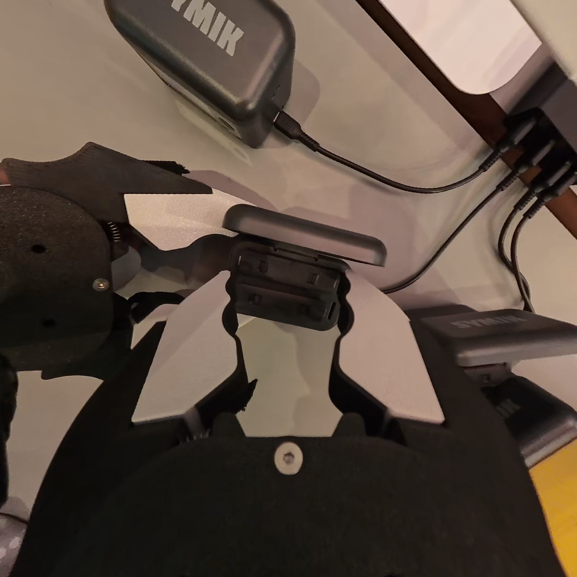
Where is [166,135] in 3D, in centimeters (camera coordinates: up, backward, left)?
(10.4, -16.5, 8.4)

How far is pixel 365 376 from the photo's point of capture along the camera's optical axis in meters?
0.070

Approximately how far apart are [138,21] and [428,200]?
193 millimetres

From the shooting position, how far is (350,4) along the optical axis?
147 mm

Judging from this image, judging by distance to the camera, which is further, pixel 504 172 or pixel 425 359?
pixel 504 172

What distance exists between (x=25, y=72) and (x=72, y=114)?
0.103 feet

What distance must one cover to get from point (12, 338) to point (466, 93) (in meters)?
0.282

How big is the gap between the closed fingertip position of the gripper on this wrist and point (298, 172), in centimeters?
8.2

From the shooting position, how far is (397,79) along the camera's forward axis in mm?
160

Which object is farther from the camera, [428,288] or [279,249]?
[428,288]

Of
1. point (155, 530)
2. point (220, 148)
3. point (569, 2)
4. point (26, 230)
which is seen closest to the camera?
point (155, 530)

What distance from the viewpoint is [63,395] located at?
0.224 meters

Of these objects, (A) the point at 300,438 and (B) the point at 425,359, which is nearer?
(A) the point at 300,438

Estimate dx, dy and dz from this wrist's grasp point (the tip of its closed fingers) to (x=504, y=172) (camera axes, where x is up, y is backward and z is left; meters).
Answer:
(0.078, -0.035, -0.160)

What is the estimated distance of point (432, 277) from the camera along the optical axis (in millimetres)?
203

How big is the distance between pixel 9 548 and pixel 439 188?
525 millimetres

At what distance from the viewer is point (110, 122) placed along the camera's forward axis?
0.162 meters

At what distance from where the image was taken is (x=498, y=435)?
5.7 cm

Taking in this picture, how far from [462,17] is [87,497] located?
0.272m

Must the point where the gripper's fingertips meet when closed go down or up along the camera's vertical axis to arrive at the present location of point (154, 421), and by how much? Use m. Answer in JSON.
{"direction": "down", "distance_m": 0.041}

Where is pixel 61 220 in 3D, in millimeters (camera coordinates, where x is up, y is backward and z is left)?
(25, -90, 84)

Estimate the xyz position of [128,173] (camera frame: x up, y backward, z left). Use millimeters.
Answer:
(48, -101, 66)

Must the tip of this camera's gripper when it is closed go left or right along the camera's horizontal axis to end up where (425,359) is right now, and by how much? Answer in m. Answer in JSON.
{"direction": "right", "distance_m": 0.043}

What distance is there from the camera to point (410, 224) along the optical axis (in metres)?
0.189

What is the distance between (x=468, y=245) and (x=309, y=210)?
132 millimetres

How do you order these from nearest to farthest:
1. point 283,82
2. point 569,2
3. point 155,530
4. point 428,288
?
point 155,530 < point 569,2 < point 283,82 < point 428,288

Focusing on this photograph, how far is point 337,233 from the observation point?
10.2cm
